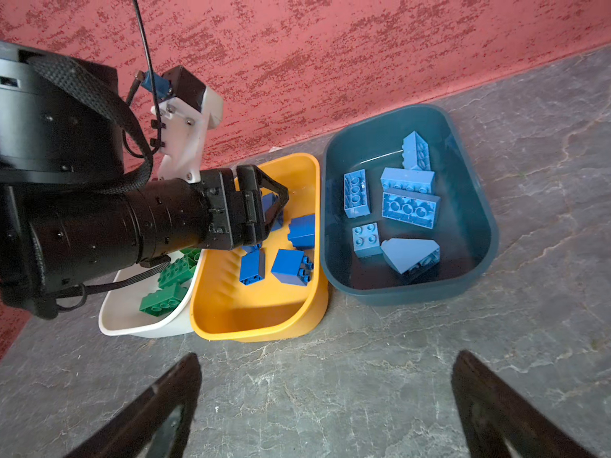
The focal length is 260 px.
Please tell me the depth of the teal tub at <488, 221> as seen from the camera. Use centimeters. ~21.3 cm
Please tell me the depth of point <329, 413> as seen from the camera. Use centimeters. ~25.3 cm
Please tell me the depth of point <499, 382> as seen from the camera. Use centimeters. ~7.1 cm
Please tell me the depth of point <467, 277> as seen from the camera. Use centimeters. ~19.9 cm
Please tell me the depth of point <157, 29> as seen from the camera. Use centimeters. ~41.3 cm
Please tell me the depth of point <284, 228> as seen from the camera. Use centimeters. ~40.3 cm
